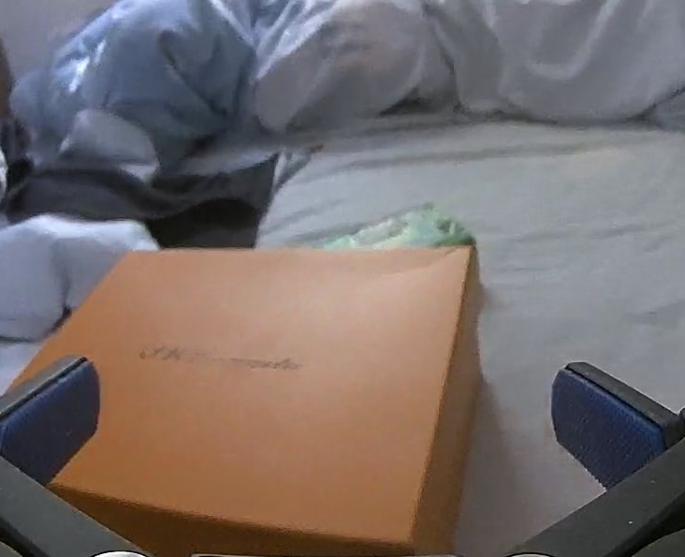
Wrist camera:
(1) Work out whether the point at (332, 121) or the point at (11, 223) is the more distant one.
Solution: the point at (332, 121)
(2) Guess how far the point at (284, 68) is from the lens. In cm, please.
Solution: 101.1cm
(3) What's the straight distance from the point at (497, 438) over to the point at (366, 157) (cm)?
Solution: 54.8cm
(4) Which of the point at (497, 438) and the point at (563, 20) is at the greater distance from the camera?
Solution: the point at (563, 20)
